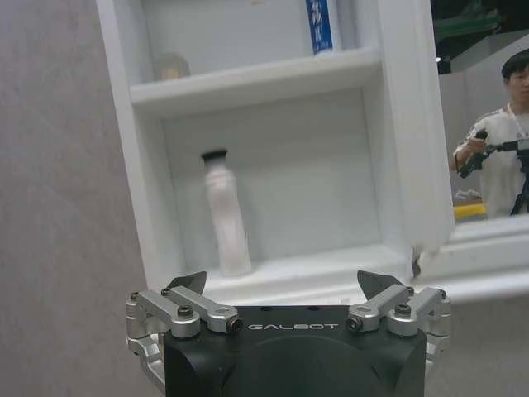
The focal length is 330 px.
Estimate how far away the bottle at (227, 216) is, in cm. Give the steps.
Physical size ≈ 3.4 cm
Opposite edges: (211, 219), (240, 214)
Size in pixels = √((240 − 211)² + (219 − 214)²) = 29 px
Distance from the camera = focal length × physical size ÷ size in pixels = 330 × 3.4 ÷ 29 = 38.7 cm
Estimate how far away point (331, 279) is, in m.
0.344
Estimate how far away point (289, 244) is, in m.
0.436
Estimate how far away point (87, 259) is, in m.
0.434
